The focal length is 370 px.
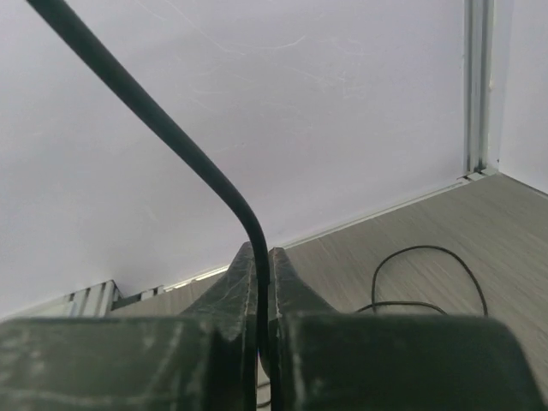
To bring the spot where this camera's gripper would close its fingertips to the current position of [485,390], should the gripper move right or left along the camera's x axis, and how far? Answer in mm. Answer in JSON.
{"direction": "right", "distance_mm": 22}

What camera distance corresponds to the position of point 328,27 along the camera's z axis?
22.23 inches

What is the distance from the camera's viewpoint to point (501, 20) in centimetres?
57.6

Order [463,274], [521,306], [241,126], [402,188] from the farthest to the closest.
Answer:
1. [402,188]
2. [241,126]
3. [463,274]
4. [521,306]

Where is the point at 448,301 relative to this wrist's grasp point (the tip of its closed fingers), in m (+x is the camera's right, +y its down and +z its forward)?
(0.218, 0.098, 0.302)

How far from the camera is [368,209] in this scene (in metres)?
0.732

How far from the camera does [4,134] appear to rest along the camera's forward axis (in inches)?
20.82

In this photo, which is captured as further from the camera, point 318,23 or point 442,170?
point 442,170

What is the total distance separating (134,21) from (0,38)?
17.1cm

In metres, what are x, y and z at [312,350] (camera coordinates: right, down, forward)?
(0.004, 0.013, 0.033)

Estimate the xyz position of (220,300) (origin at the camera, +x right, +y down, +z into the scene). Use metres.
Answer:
(-0.013, 0.023, 0.088)

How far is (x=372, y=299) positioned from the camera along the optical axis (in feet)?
1.591

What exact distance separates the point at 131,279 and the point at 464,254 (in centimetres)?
56.0

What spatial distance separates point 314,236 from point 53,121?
0.446 meters

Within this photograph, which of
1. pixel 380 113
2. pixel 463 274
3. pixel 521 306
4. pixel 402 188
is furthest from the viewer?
pixel 402 188

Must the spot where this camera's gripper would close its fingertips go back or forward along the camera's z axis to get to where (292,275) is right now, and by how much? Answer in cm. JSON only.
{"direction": "back", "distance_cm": 4.1}

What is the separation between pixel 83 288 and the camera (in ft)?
2.195

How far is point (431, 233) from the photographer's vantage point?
22.29 inches

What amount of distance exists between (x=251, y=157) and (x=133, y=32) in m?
0.254

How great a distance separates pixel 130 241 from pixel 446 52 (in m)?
0.632

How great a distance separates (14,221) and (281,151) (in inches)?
17.62

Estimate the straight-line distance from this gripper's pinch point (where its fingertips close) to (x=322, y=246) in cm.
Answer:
46.7

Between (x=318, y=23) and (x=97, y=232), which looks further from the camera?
(x=97, y=232)

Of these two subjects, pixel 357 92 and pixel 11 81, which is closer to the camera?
pixel 11 81

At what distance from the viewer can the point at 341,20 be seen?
22.20 inches

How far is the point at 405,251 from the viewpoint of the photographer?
0.546 meters

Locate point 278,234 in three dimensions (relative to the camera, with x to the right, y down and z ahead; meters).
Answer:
(0.009, 0.055, 0.712)
